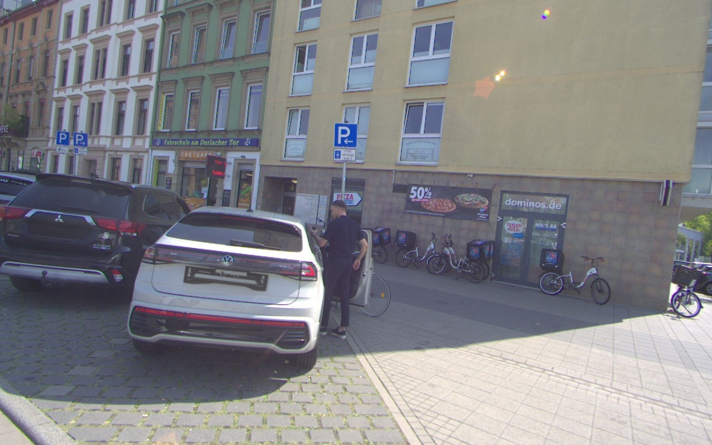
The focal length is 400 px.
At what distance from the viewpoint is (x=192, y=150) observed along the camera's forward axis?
21195 millimetres

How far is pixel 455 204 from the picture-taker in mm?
13272

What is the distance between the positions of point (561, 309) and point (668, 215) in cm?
405

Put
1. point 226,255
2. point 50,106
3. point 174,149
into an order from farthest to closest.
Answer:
point 50,106, point 174,149, point 226,255

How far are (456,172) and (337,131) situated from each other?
7.14 meters

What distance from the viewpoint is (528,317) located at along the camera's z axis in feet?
25.9

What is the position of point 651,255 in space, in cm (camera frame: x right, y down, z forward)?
(779, 84, 1030)

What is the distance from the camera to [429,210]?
1379cm

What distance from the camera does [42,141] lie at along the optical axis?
31.6m

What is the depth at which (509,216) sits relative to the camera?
12.4 metres

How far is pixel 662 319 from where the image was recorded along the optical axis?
9133 mm

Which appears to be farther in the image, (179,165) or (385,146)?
(179,165)

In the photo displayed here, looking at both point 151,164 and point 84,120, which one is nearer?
point 151,164

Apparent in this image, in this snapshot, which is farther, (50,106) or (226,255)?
(50,106)

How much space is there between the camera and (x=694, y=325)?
8727 millimetres

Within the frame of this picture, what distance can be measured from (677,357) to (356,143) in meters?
6.15

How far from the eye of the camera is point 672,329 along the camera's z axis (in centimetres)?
801

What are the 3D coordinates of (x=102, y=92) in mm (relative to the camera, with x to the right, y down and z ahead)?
(-16457, -8117, 26445)

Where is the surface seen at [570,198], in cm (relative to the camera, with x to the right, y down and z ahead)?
(621, -68, 1141)

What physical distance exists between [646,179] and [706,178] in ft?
16.6

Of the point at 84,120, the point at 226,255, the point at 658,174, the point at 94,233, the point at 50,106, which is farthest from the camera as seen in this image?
the point at 50,106

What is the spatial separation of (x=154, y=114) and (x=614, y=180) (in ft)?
75.9

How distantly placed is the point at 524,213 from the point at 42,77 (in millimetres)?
37976
